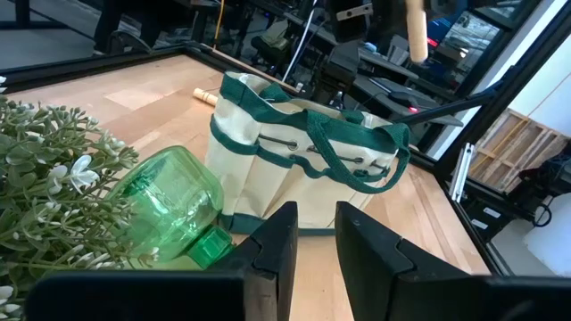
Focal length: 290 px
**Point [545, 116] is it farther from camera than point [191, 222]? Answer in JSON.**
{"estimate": true}

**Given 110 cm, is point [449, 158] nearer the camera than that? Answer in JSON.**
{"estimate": true}

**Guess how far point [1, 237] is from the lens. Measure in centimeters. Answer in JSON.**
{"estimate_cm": 11.9}

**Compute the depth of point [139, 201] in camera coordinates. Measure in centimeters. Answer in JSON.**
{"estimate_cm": 19.6}

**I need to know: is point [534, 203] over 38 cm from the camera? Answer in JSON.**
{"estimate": true}

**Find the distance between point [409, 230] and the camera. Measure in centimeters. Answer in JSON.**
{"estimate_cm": 47.9}

